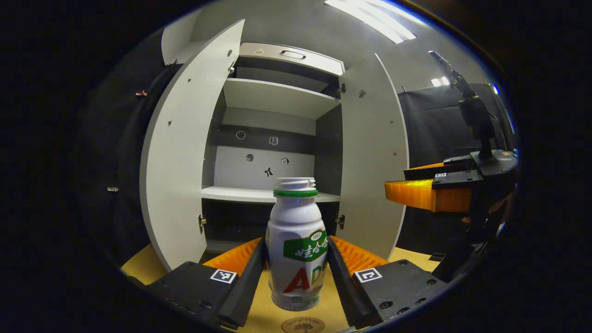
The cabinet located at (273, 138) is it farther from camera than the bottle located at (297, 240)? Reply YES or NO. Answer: YES.
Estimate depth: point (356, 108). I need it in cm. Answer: It's roughly 46 cm from the lens.
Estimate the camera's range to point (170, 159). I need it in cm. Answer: It's about 19 cm away.
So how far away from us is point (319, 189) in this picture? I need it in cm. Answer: I'd say 73 cm.
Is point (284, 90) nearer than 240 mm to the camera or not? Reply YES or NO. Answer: NO.
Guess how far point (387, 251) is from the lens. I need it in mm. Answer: 283 mm or so.
